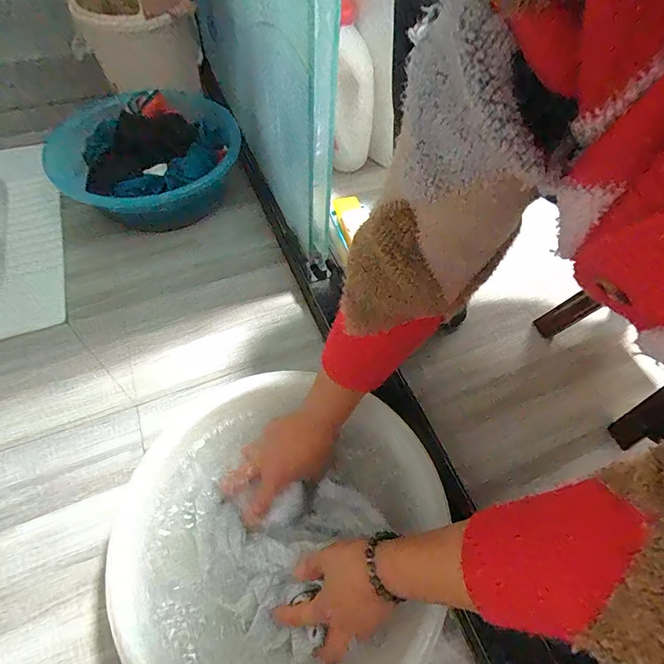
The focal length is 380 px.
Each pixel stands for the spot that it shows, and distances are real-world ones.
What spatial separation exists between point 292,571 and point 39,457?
15.15 inches

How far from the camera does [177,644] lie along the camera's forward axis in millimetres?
365

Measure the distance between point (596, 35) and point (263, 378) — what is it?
1.397 feet

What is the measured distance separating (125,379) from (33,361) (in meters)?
0.155

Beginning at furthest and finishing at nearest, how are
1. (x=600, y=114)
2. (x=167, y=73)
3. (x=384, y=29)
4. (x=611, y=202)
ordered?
(x=167, y=73)
(x=384, y=29)
(x=611, y=202)
(x=600, y=114)

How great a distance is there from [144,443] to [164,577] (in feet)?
0.618

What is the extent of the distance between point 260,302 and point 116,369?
0.249 m

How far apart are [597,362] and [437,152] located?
58.3 centimetres

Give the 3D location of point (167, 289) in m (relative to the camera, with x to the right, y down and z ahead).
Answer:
(-0.294, -0.076, 0.682)

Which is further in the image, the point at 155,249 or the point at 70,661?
the point at 155,249

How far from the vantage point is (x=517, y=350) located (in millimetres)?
646

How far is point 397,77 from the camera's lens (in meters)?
0.367

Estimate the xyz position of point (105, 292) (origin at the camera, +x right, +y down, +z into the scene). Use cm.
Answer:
(-40.2, -7.1, 67.8)

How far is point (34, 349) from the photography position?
0.612m

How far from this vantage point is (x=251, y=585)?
1.351 ft

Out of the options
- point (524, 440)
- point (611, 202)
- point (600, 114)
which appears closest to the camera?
point (600, 114)

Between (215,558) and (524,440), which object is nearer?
(215,558)

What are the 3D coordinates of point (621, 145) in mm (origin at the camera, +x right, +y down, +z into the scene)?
(136, -87, 180)

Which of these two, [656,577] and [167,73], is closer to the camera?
[656,577]

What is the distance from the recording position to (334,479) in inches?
18.33

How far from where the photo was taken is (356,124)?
0.803 m

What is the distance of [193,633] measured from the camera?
0.375 meters

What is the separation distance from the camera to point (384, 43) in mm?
699
